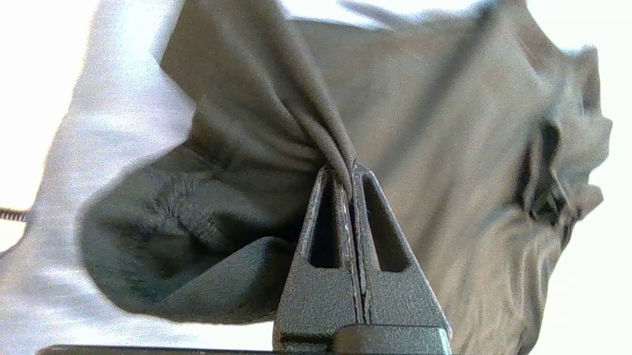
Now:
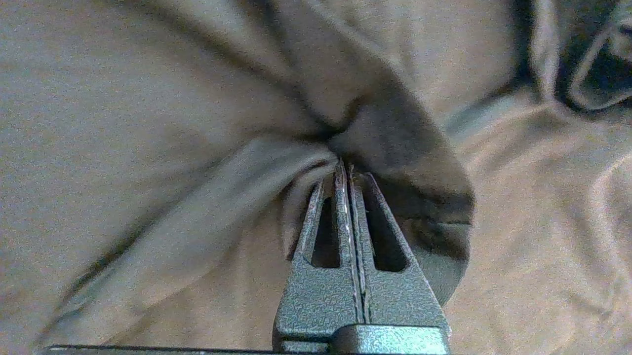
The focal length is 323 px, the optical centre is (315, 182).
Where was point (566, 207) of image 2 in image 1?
[520, 255]
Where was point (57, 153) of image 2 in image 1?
[417, 189]
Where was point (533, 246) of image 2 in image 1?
[506, 270]
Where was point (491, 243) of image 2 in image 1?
[495, 264]
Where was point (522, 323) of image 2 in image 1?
[492, 310]
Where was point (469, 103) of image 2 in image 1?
[507, 201]
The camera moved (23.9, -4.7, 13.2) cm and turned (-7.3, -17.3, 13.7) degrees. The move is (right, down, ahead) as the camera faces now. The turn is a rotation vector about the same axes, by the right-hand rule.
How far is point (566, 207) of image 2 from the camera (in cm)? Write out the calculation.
Same point in image 1: (520, 255)
Lens distortion: small
Corrected for the turn = (520, 255) rotated by (7.3, 17.3, -13.7) degrees = (702, 150)
Shift in x = 702 - 566 = 136 px
Pixels from centre = 702 - 315 = 387 px
Depth = (focal length * move right - pixels from centre * move ahead) / shift = (323 * 23.9 - 387 * 13.2) / 136 = (7719.7 - 5108.4) / 136 = 2611.3 / 136 = 19.2 cm
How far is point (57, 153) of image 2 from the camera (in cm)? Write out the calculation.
Same point in image 1: (417, 189)
Lens distortion: small
Corrected for the turn = (417, 189) rotated by (7.3, 17.3, -13.7) degrees = (534, 104)
Shift in x = 534 - 57 = 477 px
Pixels from centre = 534 - 315 = 219 px
Depth = (focal length * move right - pixels from centre * move ahead) / shift = (323 * 23.9 - 219 * 13.2) / 477 = (7719.7 - 2890.8) / 477 = 4828.9 / 477 = 10.1 cm
